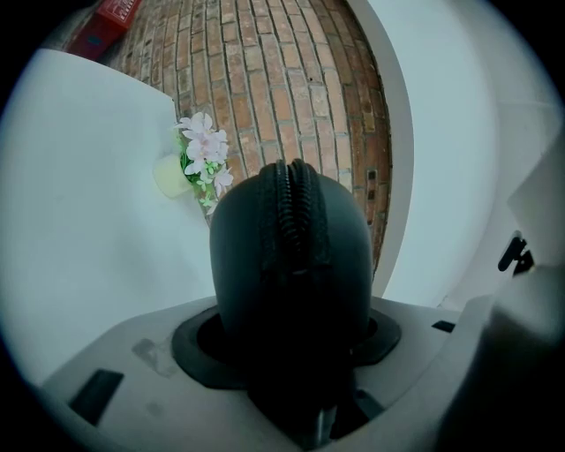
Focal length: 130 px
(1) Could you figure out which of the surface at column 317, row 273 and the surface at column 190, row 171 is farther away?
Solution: Measured from the camera, the farther of the surface at column 317, row 273 and the surface at column 190, row 171 is the surface at column 190, row 171.
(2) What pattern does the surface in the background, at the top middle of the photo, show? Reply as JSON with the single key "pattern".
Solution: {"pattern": "brick"}
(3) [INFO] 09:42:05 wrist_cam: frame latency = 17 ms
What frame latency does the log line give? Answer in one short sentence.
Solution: The log line gives a frame latency of 17 ms.
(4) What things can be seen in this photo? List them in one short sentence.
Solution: There is a black zipped case, some pale pink flowers with green leaves, a red object in the corner, a brick-patterned surface and pale gripper parts.
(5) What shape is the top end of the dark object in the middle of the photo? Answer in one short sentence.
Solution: Its top end is rounded, like a dome.
